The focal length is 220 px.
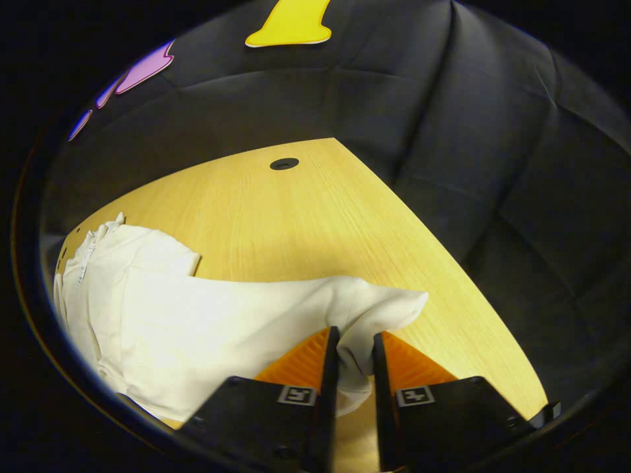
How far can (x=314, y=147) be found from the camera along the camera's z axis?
0.420 m

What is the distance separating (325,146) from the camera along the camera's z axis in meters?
0.422

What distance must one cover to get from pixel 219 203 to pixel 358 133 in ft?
1.285

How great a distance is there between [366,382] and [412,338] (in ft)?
0.158

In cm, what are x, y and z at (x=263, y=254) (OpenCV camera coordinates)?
(-5.0, 1.9, 20.0)

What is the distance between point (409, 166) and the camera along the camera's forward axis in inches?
18.51

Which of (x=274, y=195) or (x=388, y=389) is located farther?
(x=274, y=195)

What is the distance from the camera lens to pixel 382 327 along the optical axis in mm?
122

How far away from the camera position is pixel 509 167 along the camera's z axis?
30.7cm

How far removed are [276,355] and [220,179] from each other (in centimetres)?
34.6

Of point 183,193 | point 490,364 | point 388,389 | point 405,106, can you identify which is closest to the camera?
point 388,389

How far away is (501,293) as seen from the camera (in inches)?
14.94

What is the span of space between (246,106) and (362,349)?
0.501 m

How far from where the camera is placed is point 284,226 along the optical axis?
0.228 meters

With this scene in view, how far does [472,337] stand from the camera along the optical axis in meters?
0.104

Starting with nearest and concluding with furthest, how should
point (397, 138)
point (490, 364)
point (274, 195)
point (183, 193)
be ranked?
point (490, 364) → point (274, 195) → point (183, 193) → point (397, 138)

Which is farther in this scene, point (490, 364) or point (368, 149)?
point (368, 149)

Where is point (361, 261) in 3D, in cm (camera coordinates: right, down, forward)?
(4.0, 2.5, 17.8)

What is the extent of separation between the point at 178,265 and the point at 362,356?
207mm

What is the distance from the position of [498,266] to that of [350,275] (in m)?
0.486

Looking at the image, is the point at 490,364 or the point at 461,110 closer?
the point at 490,364

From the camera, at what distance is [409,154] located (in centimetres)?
45.9

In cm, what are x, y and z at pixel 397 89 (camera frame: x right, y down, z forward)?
(17.2, -40.8, 36.2)
